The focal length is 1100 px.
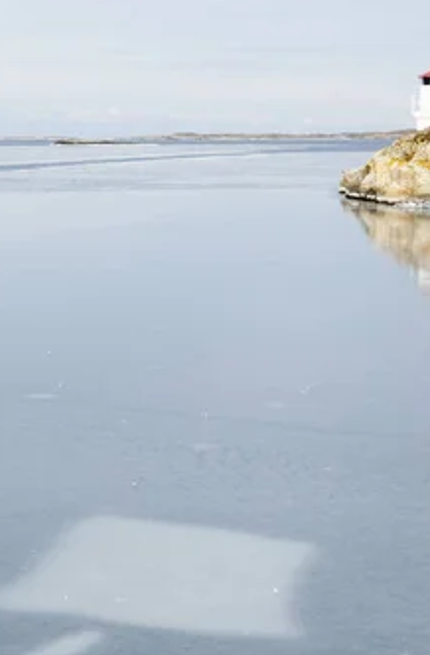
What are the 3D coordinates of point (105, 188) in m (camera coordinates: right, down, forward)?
(-5.08, -6.46, 50.77)

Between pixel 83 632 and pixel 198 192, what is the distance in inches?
1715

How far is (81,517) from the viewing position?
23.1 ft

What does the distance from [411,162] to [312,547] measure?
36.4m

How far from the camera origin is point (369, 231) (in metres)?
28.9

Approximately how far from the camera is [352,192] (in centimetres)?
4564

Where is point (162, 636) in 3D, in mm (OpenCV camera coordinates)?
(-252, 1470, 5353)

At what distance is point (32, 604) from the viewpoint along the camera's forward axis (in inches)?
224

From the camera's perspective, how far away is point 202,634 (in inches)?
212

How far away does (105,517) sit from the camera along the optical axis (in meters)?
7.04

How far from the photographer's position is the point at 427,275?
19567mm

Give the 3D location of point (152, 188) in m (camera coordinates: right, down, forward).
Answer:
(-2.91, -6.53, 51.45)

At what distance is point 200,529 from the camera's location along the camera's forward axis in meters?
6.83

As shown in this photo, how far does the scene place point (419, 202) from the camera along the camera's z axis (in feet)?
132
